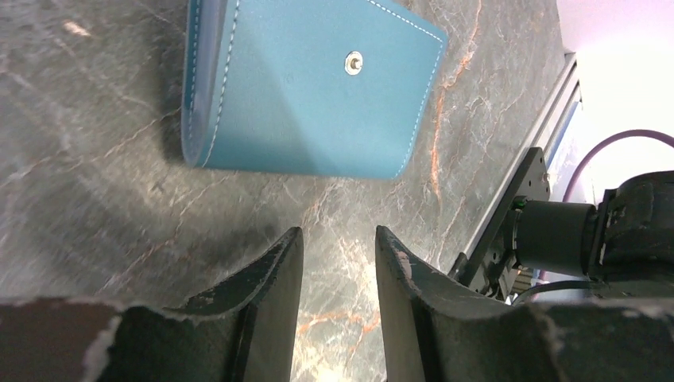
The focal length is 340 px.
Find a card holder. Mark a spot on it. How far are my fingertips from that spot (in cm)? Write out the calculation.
Where the fingertips would meet: at (337, 235), depth ≈ 14.9 cm
Card holder: at (312, 71), depth ≈ 12.0 cm
Ahead = object depth - fingertip depth = 12.0 - 14.9 = -2.9 cm
Right of the fingertips ≈ -0.8 cm
Down from the fingertips ≈ -6.1 cm
Total distance = √(ahead² + right² + down²) = √((-2.9)² + (-0.8)² + (-6.1)²) = 6.8 cm
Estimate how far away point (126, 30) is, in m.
0.11
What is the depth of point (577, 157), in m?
0.49
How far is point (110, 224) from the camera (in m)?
0.11
